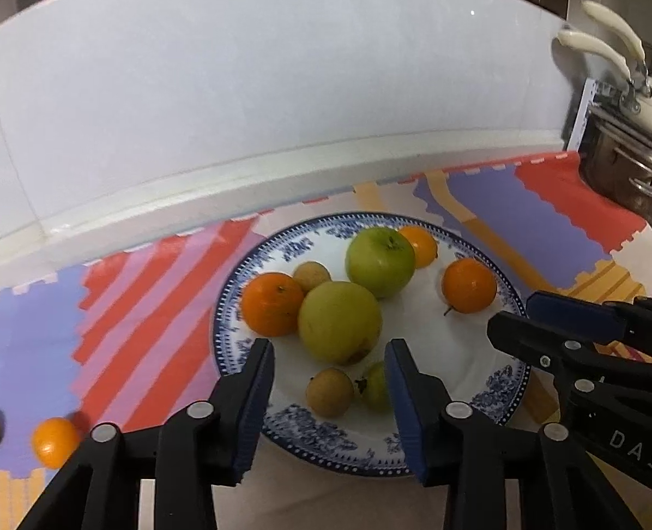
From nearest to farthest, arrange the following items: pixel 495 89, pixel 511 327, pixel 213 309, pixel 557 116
pixel 511 327 → pixel 213 309 → pixel 495 89 → pixel 557 116

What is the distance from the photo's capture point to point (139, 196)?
0.259 meters

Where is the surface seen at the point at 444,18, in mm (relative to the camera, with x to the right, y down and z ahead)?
(117, -245, 251)

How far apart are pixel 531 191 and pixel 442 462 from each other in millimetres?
407

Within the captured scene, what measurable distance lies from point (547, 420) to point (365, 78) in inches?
12.28

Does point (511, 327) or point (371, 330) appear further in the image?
point (371, 330)

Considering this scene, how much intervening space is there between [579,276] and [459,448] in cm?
29.1

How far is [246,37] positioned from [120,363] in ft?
0.848

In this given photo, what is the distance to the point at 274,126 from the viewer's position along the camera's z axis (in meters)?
0.274

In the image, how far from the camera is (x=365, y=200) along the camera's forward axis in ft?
1.052

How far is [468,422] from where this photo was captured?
72 millimetres

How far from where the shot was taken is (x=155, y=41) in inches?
7.25

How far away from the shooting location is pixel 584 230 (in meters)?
0.314

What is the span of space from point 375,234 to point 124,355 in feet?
0.645

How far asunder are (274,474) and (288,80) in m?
0.284

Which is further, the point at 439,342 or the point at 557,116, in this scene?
the point at 557,116

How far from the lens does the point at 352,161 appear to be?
1.033ft

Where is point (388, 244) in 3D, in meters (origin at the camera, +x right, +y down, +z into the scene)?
(0.042, -0.014, 0.221)

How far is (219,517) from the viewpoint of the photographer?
0.130 meters

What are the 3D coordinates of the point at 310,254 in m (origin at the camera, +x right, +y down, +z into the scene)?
(-0.012, -0.008, 0.267)

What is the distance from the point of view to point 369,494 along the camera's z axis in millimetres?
142

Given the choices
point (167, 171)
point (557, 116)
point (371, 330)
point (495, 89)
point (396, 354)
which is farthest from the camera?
point (557, 116)

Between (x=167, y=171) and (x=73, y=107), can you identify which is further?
(x=167, y=171)
